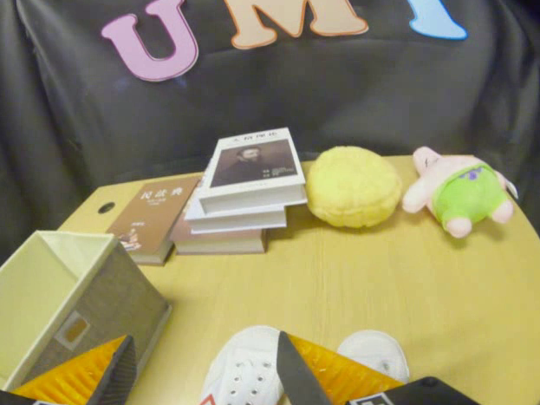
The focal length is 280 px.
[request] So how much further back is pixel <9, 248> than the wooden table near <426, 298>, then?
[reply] Pixel <9, 248> is 12 in farther back.
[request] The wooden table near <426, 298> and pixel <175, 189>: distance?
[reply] About 22 in, straight-line.
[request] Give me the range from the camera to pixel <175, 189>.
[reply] Looks like 25 in.
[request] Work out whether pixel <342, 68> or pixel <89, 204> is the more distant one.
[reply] The more distant is pixel <89, 204>.
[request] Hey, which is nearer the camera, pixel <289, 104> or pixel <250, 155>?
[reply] Pixel <250, 155> is closest.
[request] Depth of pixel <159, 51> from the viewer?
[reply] Somewhere near 27 in.
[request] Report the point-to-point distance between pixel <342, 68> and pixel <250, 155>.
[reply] About 16 in apart.
